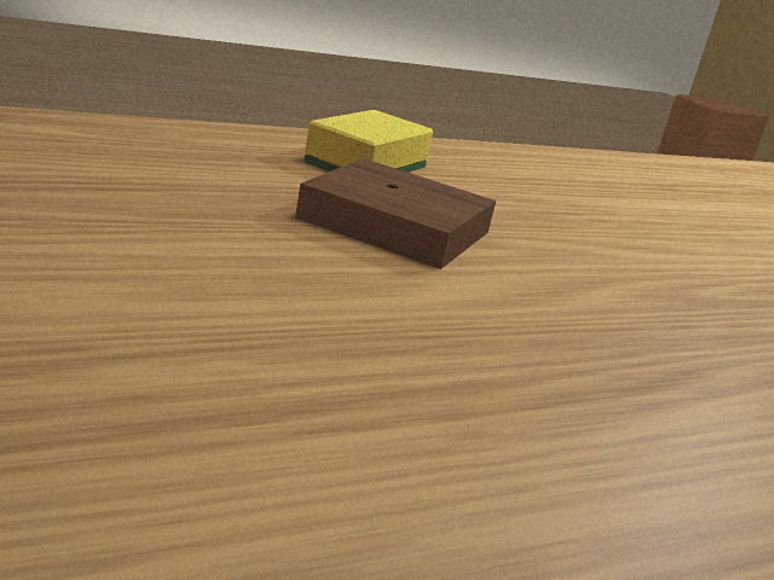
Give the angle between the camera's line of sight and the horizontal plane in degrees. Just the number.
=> 24
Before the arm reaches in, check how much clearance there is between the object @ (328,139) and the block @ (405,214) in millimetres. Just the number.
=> 15
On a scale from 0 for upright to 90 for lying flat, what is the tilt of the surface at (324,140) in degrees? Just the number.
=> 0
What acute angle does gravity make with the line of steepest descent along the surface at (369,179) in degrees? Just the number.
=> 90
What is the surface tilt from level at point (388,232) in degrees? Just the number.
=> 90
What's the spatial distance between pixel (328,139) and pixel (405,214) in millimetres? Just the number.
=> 157
